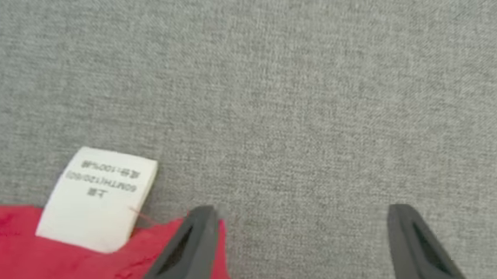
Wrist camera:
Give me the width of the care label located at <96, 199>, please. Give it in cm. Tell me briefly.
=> It measures about 2.6 centimeters.
